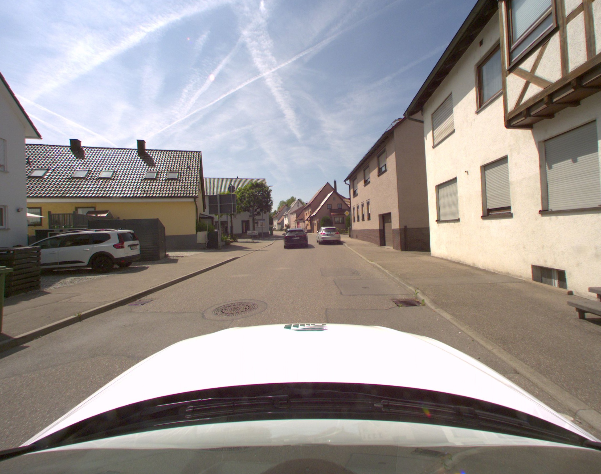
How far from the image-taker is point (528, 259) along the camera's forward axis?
5590 millimetres

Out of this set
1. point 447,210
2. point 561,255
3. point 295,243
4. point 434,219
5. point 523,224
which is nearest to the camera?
point 561,255

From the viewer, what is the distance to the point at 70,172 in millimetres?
18389

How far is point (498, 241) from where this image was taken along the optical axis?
6.52m

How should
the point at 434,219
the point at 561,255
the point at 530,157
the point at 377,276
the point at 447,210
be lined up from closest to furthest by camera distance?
the point at 561,255 → the point at 530,157 → the point at 377,276 → the point at 447,210 → the point at 434,219

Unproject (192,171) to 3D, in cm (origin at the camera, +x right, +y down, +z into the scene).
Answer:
(-880, -526, 2083)

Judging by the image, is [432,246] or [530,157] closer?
[530,157]

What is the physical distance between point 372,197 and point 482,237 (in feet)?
38.4

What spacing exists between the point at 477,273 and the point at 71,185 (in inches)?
914

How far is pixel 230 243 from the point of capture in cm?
2366

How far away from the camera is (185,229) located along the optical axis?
19.3 m

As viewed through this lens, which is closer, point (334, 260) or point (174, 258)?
point (334, 260)

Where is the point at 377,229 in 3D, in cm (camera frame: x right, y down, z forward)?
(539, -51, 1799)

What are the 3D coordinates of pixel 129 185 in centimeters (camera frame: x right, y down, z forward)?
(-1231, -368, 1842)

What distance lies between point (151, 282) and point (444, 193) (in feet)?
34.4

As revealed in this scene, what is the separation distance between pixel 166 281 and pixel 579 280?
9485 mm

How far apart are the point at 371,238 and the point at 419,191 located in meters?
6.24

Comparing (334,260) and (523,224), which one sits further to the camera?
(334,260)

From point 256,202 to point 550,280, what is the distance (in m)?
32.8

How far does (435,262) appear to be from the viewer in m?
8.81

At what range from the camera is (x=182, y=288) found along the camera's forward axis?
7.33 m

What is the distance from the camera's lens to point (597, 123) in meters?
3.93

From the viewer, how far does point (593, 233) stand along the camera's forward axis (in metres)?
4.17
